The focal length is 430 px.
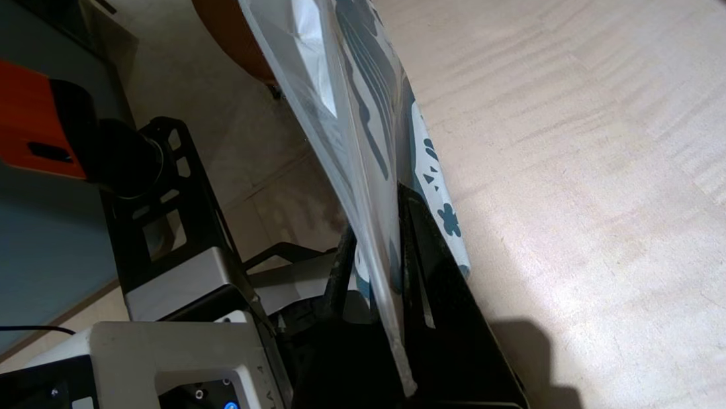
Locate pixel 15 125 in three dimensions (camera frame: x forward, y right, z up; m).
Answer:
(0.382, -0.324, 0.073)

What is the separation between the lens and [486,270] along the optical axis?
252 millimetres

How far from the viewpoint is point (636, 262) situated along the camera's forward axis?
227 mm

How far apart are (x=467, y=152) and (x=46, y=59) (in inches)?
59.92

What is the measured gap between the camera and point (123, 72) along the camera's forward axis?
1.626 meters

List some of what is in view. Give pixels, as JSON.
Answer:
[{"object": "pouch", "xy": [348, 103]}]

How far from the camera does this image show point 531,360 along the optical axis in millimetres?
230

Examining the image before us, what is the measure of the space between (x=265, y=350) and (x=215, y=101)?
3.688 feet

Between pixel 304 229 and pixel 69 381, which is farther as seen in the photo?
pixel 304 229

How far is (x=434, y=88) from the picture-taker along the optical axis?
0.290 metres

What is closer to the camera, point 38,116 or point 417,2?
point 417,2

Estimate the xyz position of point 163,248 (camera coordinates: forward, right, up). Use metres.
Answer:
(0.553, -0.265, -0.058)

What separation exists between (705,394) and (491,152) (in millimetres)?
160

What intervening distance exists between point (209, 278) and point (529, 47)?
0.415m

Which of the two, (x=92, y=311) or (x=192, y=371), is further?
(x=92, y=311)

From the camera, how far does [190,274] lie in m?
0.511

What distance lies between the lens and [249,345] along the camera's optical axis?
0.457 m

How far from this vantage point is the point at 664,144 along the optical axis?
23.9 centimetres
